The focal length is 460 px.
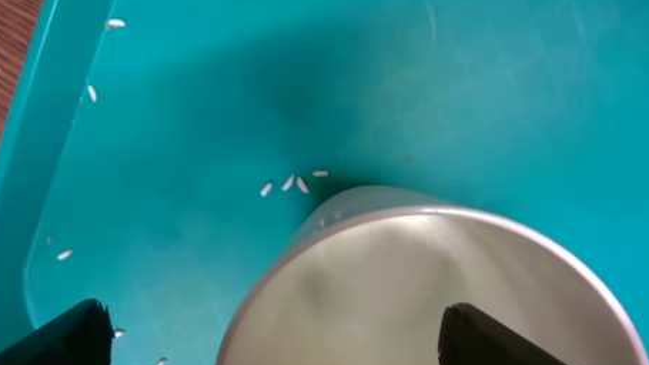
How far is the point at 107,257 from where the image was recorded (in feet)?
0.550

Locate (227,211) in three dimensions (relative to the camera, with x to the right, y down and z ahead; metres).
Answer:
(-0.035, 0.010, 0.166)

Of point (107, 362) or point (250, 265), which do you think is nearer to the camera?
point (107, 362)

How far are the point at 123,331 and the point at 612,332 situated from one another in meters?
0.156

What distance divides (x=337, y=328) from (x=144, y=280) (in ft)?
0.239

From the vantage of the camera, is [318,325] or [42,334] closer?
[42,334]

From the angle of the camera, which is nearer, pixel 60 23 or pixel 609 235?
pixel 60 23

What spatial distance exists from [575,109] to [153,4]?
0.485ft

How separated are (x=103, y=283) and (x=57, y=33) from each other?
92mm

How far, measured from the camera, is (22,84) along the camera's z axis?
0.476ft

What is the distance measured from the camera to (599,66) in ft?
0.522

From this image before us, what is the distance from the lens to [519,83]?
0.160 metres

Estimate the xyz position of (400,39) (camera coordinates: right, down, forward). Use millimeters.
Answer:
(25, -48, 157)

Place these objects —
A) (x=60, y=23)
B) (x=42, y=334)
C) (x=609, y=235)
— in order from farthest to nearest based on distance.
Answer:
(x=609, y=235) > (x=60, y=23) > (x=42, y=334)

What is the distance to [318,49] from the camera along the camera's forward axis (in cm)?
15.7

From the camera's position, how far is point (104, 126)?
0.527 ft

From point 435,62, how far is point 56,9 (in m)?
0.128

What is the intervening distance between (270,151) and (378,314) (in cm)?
6.9

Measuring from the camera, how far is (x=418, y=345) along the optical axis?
0.163m

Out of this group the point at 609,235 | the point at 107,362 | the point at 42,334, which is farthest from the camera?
the point at 609,235

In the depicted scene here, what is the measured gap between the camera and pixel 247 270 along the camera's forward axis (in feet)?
0.555

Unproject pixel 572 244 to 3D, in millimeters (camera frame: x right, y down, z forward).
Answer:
(84, 21, 169)

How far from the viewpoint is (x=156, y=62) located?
0.157 meters
